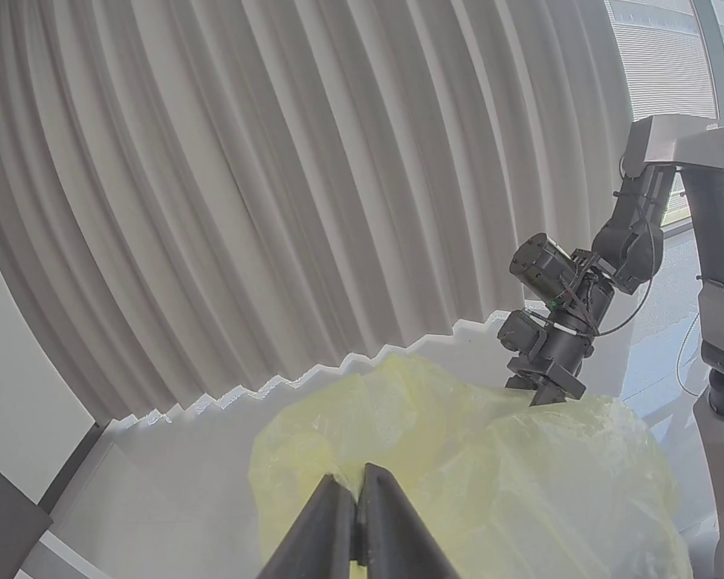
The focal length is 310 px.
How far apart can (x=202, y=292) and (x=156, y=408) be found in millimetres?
871

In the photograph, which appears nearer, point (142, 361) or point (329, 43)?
point (329, 43)

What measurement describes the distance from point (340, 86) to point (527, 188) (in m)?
0.89

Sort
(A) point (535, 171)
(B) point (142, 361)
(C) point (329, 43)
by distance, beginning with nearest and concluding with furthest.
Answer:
1. (C) point (329, 43)
2. (A) point (535, 171)
3. (B) point (142, 361)

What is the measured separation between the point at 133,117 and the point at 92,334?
1.15 m

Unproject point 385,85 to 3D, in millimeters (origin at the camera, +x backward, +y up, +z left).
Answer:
(-1089, 781, -95)

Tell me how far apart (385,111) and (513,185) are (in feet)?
2.12

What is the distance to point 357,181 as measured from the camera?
1210 mm

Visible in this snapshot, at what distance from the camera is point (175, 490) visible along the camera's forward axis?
105.1 centimetres

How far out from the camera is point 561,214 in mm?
1365

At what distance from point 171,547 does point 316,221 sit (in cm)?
137.5

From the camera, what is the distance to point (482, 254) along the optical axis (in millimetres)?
1374

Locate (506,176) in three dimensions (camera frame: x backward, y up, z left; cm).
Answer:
(-123.0, 47.9, -61.0)

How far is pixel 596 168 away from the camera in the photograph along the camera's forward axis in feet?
4.06

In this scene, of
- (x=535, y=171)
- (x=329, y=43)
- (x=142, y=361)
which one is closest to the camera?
(x=329, y=43)

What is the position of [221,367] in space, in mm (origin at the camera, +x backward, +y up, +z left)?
(-1551, -410, 746)

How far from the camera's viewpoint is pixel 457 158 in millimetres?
1199

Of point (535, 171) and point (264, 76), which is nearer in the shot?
point (264, 76)

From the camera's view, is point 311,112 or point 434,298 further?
point 434,298

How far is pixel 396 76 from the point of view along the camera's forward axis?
110.9 centimetres

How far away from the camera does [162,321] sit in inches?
56.28

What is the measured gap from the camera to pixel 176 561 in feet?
2.42

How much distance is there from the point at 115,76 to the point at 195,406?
1.70m
